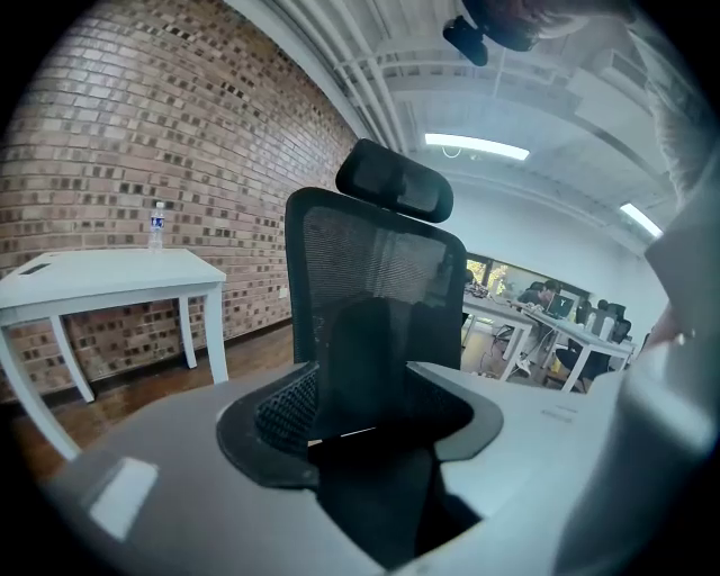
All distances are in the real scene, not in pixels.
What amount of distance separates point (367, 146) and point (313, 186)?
1315 millimetres

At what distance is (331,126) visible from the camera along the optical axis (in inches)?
52.04

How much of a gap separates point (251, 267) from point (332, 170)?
127.9cm

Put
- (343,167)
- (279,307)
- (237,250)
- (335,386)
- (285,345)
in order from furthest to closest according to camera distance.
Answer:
1. (279,307)
2. (285,345)
3. (237,250)
4. (343,167)
5. (335,386)

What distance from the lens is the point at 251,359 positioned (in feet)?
3.397

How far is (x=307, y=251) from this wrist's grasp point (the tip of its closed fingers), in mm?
246

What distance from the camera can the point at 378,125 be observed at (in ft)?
5.345

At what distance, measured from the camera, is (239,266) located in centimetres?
102.2

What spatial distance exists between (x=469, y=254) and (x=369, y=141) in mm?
3146

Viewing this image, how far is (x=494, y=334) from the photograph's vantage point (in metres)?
2.515

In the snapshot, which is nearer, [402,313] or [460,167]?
[402,313]

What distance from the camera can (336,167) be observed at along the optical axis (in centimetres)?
163.6

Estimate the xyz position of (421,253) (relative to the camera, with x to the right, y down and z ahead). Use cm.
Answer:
(15.4, -7.6, 42.0)

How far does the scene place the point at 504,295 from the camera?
8.741ft

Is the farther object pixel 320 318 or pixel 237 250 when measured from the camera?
pixel 237 250

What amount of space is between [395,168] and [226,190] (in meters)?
1.012

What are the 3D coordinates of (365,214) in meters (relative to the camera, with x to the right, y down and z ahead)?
(0.008, -0.160, 0.378)

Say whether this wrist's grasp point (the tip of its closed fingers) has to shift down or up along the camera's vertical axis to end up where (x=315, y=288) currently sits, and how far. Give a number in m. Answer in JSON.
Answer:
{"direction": "up", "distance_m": 0.044}

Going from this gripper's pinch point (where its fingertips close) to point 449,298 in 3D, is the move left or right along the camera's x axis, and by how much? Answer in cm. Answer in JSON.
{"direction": "right", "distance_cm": 22.7}

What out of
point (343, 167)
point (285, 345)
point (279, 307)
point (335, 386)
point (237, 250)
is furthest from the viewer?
point (279, 307)

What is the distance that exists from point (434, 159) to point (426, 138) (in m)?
0.731

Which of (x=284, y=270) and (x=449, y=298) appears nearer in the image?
(x=449, y=298)

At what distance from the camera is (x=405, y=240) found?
0.411 meters

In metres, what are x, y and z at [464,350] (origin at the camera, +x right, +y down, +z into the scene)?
(1.291, 0.852, 1.870)

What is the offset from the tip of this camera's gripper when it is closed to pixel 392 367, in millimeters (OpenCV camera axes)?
(57, 126, 226)

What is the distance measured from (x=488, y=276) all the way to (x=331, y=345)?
3466 mm

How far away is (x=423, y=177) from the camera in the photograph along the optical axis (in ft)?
1.362
